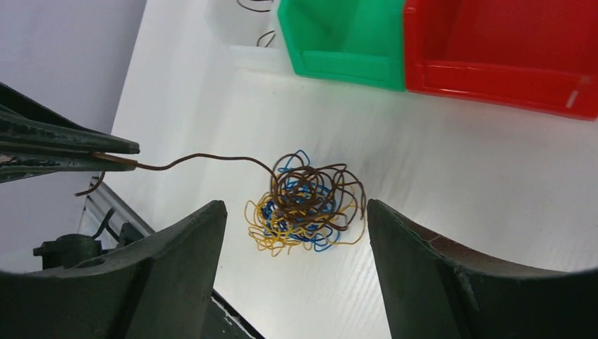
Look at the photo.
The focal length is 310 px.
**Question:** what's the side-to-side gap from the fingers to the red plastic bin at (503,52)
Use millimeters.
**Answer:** right 163

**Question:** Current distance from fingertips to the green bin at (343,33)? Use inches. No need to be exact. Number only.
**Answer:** 10

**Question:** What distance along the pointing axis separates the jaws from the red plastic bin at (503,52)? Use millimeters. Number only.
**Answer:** 139

